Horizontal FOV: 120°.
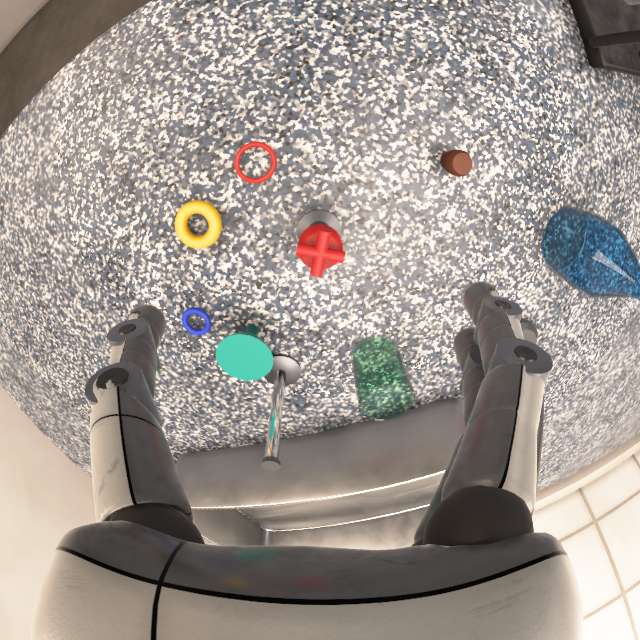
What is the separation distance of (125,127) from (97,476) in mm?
387

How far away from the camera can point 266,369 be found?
370 millimetres

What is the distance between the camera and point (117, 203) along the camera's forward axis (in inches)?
12.31

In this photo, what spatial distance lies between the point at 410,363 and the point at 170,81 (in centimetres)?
50.1

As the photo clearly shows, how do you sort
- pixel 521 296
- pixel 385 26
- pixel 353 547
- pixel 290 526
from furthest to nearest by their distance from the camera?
pixel 290 526 → pixel 353 547 → pixel 521 296 → pixel 385 26

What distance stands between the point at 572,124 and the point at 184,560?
1.699 feet

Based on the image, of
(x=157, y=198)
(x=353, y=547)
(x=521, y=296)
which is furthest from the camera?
(x=353, y=547)

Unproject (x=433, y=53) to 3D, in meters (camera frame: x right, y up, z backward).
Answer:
(0.125, 0.294, -0.231)

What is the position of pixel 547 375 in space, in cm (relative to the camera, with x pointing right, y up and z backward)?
(5.9, -1.4, -6.3)

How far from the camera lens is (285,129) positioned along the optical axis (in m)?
0.283

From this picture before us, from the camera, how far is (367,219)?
33.9 centimetres

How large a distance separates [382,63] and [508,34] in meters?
0.180

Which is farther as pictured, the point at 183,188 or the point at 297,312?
the point at 297,312

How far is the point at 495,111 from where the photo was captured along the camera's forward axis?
262 millimetres

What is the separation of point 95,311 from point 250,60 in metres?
0.415

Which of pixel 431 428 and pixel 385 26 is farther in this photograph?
pixel 431 428

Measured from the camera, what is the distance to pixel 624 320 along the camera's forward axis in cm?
42.5

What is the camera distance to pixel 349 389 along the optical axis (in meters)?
0.480

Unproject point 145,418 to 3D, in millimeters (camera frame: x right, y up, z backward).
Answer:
(-44, -25, -66)

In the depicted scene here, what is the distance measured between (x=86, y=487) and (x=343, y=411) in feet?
4.908

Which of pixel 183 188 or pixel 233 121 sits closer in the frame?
pixel 233 121

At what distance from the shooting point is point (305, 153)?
29.8 centimetres

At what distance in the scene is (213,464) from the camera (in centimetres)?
53.2
